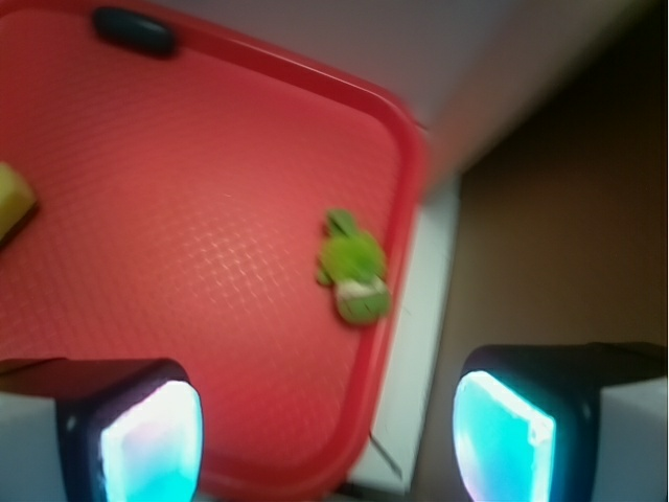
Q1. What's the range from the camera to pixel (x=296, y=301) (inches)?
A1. 9.2 in

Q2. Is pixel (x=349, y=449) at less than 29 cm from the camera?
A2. Yes

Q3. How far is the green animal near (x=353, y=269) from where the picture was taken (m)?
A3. 0.228 m

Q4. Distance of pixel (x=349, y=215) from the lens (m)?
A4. 0.250 m

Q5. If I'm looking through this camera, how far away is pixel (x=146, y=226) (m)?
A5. 0.227 m

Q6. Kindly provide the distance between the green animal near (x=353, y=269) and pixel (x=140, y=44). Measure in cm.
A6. 23.5 cm

